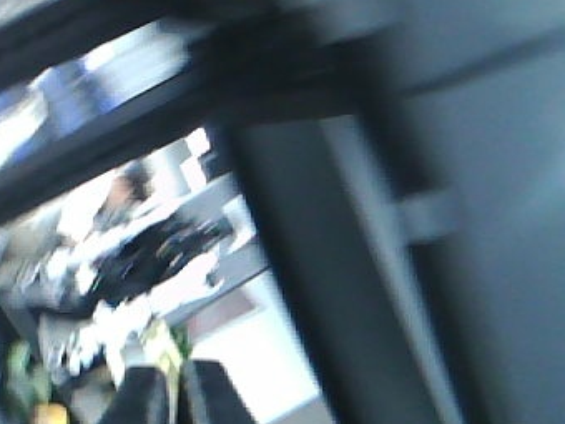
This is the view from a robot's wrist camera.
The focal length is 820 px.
* **lens-to-spot at pixel <0, 223> distance:** 33 in.
* **distance from camera to the spot at pixel <4, 45>:** 31 in.
* **farther object (the spot at pixel <185, 378> | the spot at pixel <213, 93>):** The spot at pixel <213, 93>.
